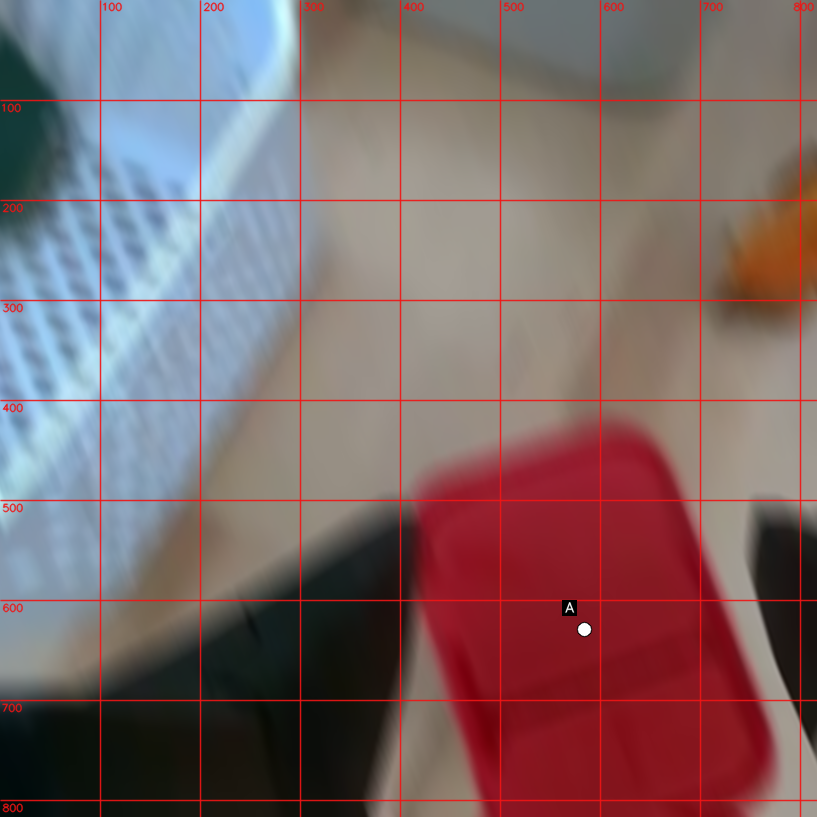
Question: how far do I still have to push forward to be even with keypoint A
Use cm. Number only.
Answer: 0.6

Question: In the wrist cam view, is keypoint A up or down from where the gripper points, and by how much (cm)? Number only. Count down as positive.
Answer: 1.7

